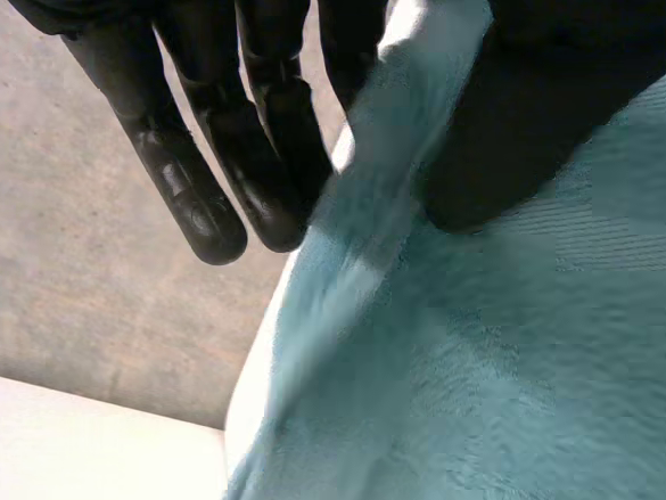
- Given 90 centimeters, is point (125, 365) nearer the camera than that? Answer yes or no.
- yes
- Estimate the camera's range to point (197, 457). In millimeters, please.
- 467 millimeters
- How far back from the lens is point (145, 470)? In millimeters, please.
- 414 millimeters
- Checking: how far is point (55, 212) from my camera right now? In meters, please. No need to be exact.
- 0.47 meters
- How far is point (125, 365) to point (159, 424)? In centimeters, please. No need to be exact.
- 8 centimeters
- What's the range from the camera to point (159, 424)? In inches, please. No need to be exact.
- 20 inches
